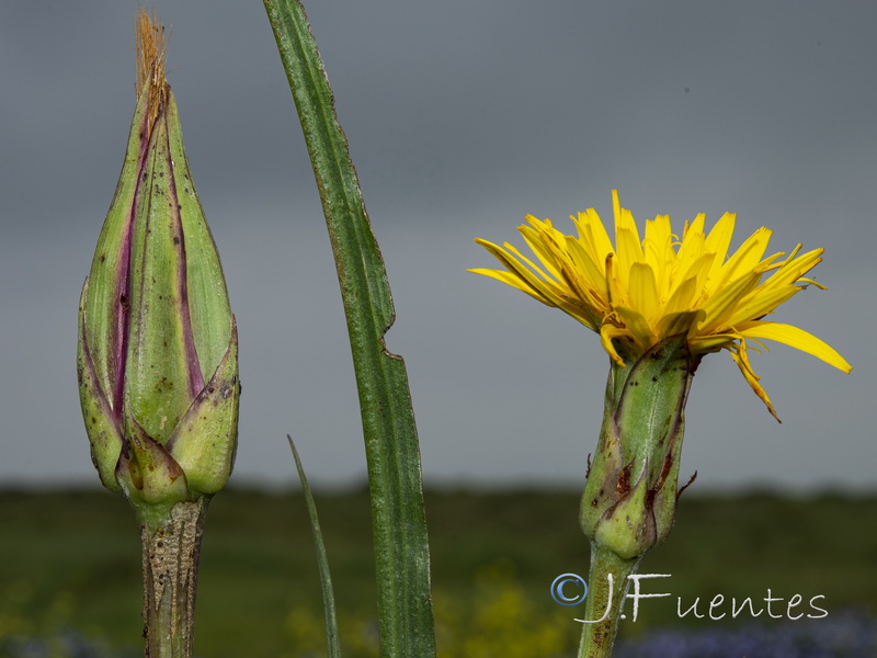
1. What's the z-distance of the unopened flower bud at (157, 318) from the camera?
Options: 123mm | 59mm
123mm
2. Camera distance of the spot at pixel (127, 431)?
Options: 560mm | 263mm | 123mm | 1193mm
123mm
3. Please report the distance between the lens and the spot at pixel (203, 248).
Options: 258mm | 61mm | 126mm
126mm
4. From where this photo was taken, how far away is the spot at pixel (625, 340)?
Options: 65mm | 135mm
135mm
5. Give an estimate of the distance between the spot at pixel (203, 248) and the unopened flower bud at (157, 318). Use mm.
7mm
